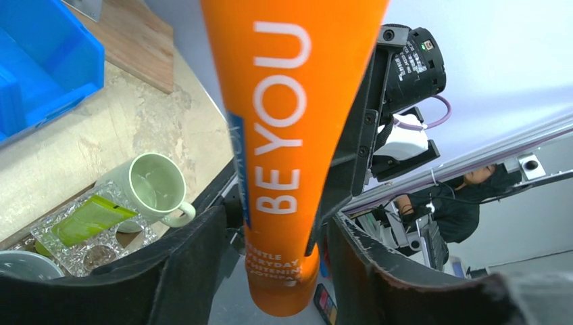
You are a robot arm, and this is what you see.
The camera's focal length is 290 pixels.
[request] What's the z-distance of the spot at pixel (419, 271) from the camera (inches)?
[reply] Depth: 2.8 inches.
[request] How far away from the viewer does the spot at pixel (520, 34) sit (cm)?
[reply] Maybe 59.9 centimetres.
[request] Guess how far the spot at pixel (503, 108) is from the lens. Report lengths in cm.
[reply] Looks like 68.8 centimetres.
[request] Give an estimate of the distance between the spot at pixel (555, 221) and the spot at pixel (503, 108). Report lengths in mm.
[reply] 2648 millimetres
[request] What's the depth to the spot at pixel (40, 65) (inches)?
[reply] 17.5 inches.
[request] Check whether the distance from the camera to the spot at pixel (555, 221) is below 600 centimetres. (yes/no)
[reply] Yes.
